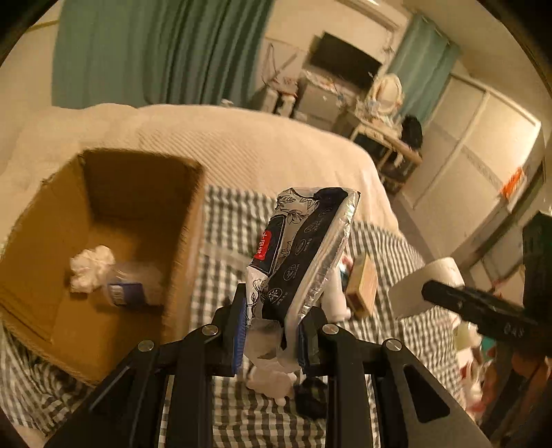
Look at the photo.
Operator: Along the viewing direction, how far away is point (177, 71)? Measure in m. No need to be exact.
Robot: Roughly 1.57 metres
Operator: How far away from the viewer does point (255, 159) sit? Measure in m. No need to be exact.
Robot: Roughly 0.47 metres
Operator: What's the range from the camera to point (278, 236)? Measure in m. No need to be exact.
Robot: Roughly 0.13 metres
Operator: I'd like the distance from the camera to point (222, 356). Measure in m. No need to be exact.
Robot: Roughly 0.07 metres
